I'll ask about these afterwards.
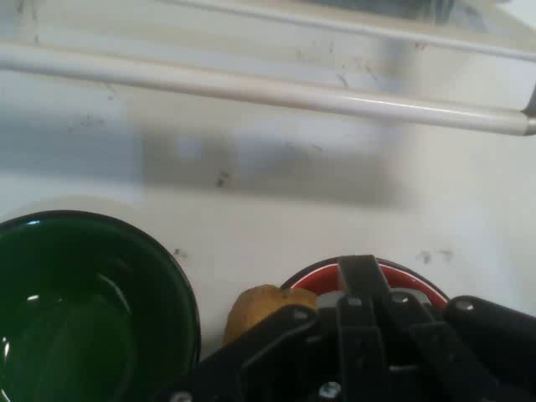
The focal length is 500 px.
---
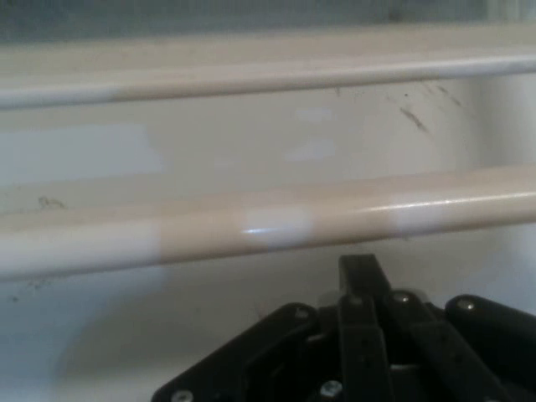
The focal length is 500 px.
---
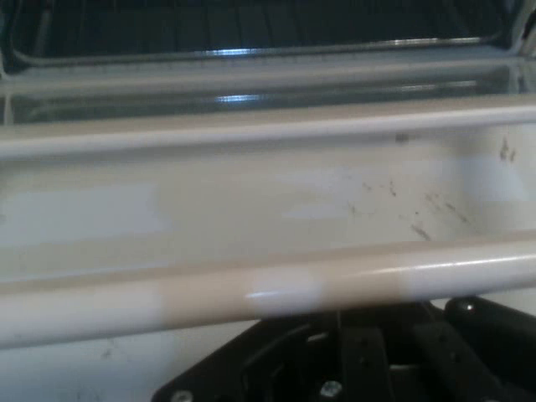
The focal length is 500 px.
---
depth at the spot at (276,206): 0.363 metres
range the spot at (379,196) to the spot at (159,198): 0.161 metres
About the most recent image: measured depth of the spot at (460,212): 0.369 metres
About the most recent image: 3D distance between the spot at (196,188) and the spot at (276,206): 0.060 metres
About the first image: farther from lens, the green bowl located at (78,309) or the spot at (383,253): the spot at (383,253)
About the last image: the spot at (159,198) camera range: 0.360 metres
